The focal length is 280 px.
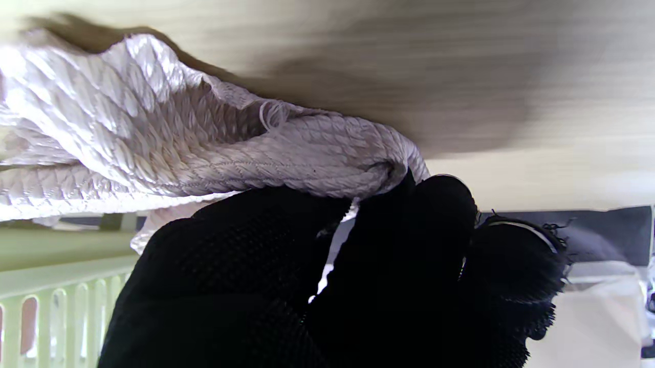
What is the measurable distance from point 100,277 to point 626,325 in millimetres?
750

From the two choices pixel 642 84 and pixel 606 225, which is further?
pixel 606 225

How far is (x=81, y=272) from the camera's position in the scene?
0.612 feet

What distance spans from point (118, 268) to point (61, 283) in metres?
0.06

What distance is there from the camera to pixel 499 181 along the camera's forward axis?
21.2cm

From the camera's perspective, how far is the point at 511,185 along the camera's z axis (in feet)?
0.74

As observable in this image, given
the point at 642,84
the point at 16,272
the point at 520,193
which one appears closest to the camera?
the point at 642,84

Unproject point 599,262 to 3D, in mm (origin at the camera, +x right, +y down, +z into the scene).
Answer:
(496, 129, 485)

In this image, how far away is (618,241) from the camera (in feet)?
1.60

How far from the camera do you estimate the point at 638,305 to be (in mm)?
476

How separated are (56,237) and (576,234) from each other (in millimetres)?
695

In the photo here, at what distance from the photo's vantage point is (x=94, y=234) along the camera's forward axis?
0.22 meters

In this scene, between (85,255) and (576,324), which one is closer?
(85,255)

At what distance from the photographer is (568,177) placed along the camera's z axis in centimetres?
19.3

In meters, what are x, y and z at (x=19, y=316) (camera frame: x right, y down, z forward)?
(-0.164, 0.070, 0.150)

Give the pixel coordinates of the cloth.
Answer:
[204, 148]

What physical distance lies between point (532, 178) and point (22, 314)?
0.33 metres

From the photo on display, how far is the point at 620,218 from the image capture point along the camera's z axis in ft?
1.60
